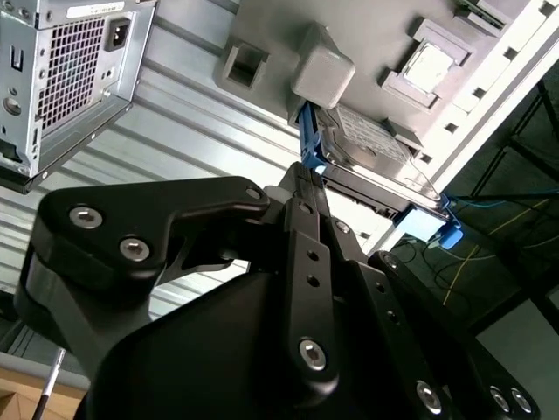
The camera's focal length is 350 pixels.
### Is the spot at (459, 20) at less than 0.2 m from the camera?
Nope

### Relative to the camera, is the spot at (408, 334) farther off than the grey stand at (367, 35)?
Nope

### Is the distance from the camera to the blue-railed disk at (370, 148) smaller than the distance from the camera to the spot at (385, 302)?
Nope

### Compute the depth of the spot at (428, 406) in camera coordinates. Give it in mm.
64

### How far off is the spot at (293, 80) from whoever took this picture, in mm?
200

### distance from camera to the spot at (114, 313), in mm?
69

